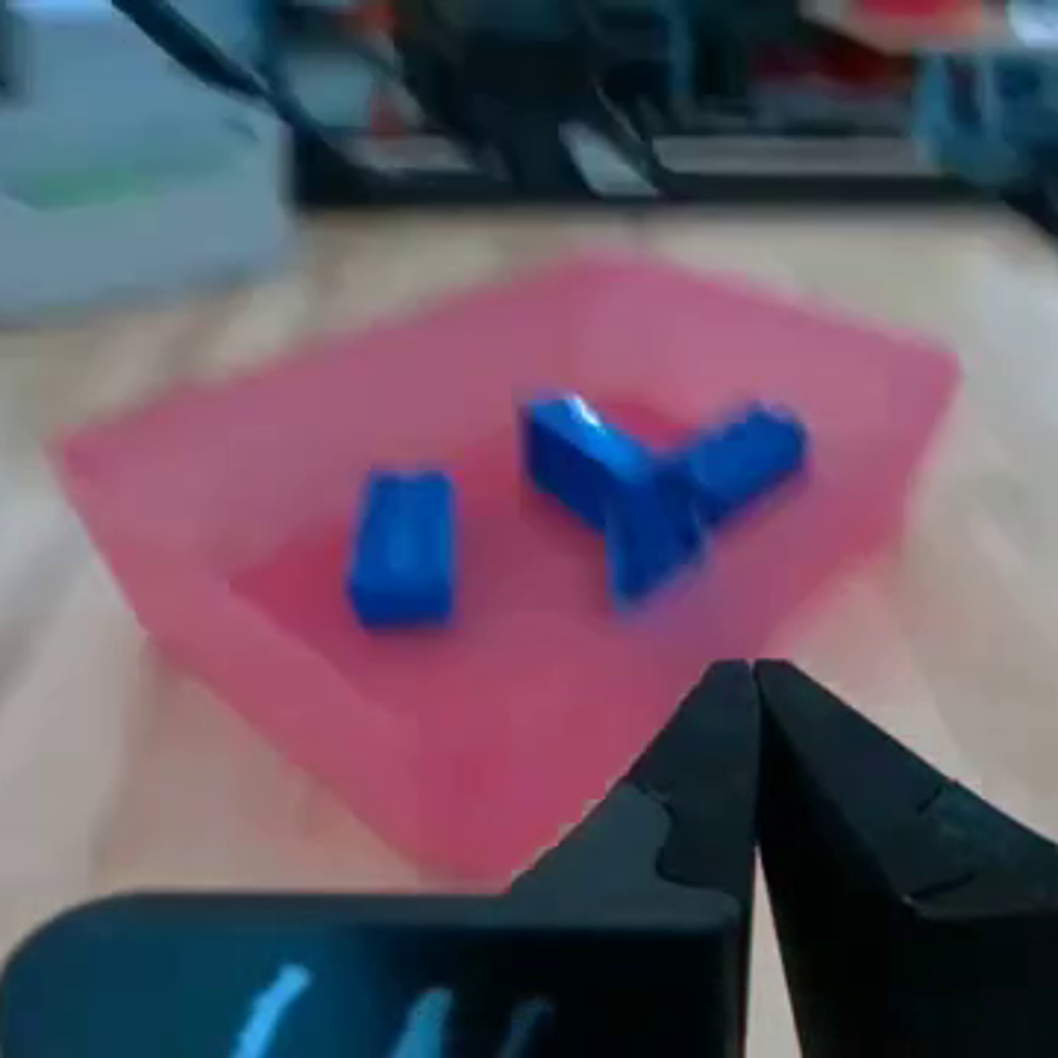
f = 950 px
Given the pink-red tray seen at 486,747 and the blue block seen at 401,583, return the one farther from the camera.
the blue block

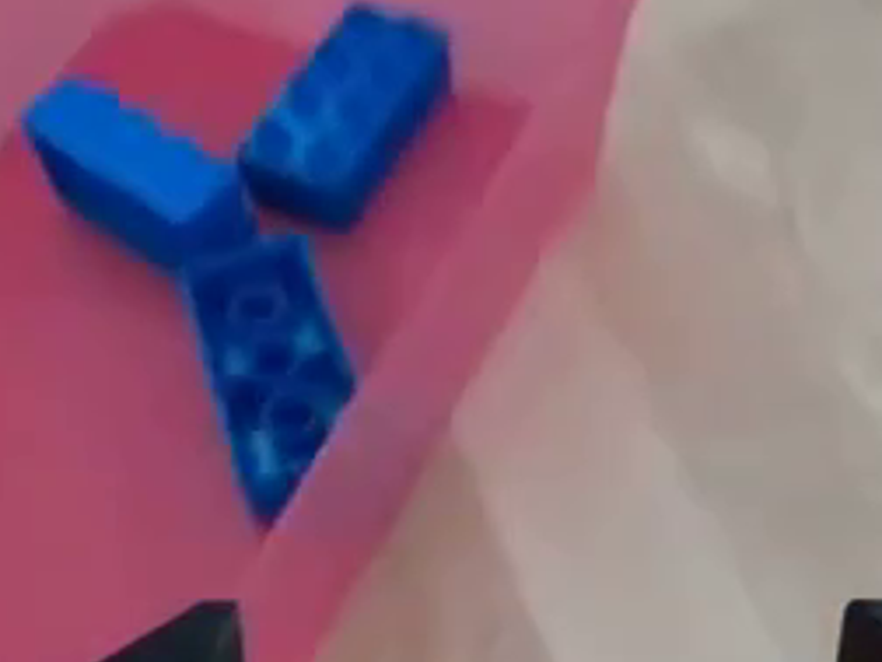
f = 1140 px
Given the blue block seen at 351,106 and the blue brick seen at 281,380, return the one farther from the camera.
the blue block

